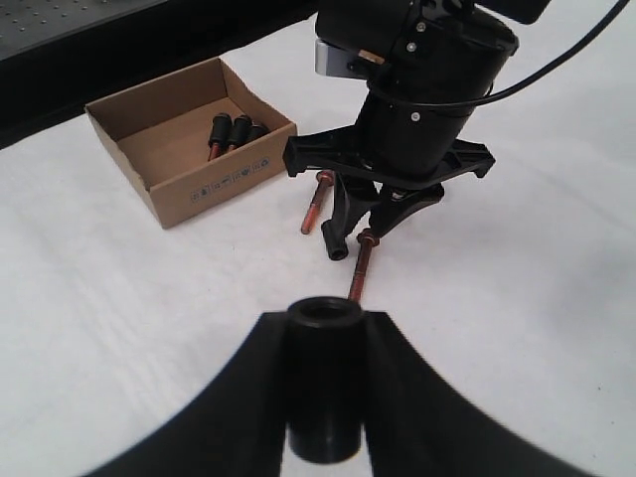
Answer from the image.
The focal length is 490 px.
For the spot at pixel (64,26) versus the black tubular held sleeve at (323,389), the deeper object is the spot at pixel (64,26).
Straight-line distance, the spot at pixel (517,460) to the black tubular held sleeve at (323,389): 5 cm.
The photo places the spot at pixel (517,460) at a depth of 6 cm.
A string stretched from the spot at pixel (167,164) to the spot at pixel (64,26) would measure 21 cm.
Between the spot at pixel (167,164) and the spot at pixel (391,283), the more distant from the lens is the spot at pixel (167,164).
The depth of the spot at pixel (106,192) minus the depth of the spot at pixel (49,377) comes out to 12 cm.
